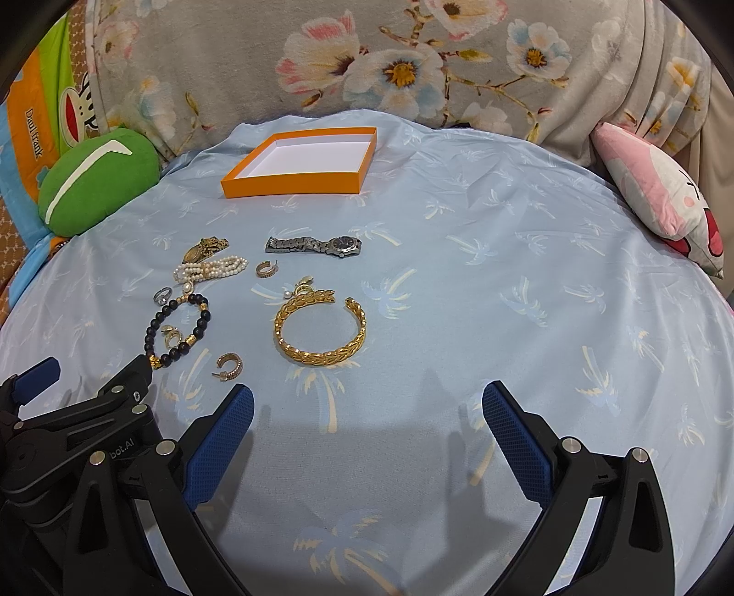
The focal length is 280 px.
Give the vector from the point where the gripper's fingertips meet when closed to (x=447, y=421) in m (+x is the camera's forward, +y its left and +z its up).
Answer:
(0.005, -0.040, -0.022)

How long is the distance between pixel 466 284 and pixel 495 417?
0.133 m

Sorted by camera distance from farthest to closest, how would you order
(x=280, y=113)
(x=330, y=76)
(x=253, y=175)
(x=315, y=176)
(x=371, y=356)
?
(x=280, y=113), (x=330, y=76), (x=253, y=175), (x=315, y=176), (x=371, y=356)

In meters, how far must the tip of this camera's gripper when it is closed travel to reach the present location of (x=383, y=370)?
0.030

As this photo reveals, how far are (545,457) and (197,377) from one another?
18.2 centimetres

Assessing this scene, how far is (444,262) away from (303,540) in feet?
0.719

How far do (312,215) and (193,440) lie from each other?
0.274 m

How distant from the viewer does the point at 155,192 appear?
1.347 feet

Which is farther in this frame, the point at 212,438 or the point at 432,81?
the point at 432,81

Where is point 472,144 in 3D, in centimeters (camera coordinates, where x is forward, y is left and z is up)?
(44.5, -19.5, 30.8)

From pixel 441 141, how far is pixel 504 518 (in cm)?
55.8

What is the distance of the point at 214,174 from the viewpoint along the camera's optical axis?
449 mm

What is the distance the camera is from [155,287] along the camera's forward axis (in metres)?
0.216

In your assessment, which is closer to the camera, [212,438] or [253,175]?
[212,438]

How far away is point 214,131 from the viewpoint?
1.642ft

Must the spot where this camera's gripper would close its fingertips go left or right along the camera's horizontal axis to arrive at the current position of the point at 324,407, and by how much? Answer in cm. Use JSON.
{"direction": "left", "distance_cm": 2.4}

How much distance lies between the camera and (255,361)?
0.162 m

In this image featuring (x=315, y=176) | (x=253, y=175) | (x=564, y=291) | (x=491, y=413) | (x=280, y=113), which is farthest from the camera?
(x=280, y=113)

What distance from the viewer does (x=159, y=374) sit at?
150 millimetres

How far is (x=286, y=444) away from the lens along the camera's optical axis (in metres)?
0.126

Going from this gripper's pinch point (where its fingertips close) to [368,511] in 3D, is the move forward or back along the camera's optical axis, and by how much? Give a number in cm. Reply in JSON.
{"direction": "back", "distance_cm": 2.6}

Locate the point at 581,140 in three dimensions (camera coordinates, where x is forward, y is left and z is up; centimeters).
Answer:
(44.7, -50.7, 40.1)

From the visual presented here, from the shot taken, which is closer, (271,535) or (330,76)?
(271,535)

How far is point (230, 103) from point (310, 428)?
0.674 meters

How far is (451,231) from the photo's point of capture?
27.0cm

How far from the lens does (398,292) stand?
20.5 centimetres

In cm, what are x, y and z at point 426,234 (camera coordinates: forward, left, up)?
(26.6, -5.6, 7.1)
